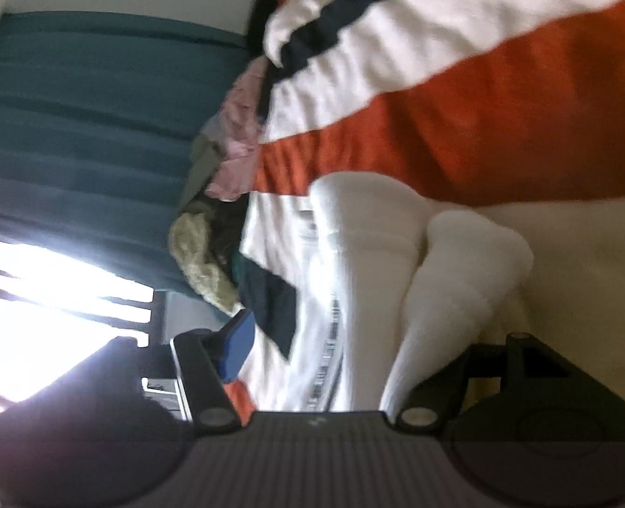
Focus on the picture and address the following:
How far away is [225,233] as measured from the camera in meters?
1.270

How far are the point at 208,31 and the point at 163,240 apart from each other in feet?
3.721

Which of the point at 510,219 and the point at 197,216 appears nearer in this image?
the point at 510,219

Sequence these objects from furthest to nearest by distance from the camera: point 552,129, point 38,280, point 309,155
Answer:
point 38,280 > point 309,155 > point 552,129

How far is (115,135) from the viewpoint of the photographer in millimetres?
1438

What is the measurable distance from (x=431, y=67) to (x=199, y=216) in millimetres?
1297

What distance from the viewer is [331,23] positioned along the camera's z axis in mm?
356

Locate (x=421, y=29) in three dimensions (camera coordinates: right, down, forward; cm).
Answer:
(7.5, -15.4, 19.5)

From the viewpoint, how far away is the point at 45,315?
1.556 metres

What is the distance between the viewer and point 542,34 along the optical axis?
10.4 centimetres

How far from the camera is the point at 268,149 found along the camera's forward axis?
534mm

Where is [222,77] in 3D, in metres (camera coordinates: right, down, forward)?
(-0.470, -0.903, 1.584)

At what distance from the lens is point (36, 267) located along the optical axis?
150.3cm

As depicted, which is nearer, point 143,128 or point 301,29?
point 301,29

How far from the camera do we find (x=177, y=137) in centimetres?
153.3

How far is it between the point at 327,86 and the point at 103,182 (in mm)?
1485

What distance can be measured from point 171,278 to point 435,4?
1.572 m

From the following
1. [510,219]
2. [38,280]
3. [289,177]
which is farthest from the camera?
[38,280]

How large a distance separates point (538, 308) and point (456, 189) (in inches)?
3.06

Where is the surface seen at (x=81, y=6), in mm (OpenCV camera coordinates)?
(-1303, -1341, 1221)

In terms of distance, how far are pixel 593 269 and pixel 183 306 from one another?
5.759ft

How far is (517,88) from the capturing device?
124mm

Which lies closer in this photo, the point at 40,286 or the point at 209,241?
the point at 209,241
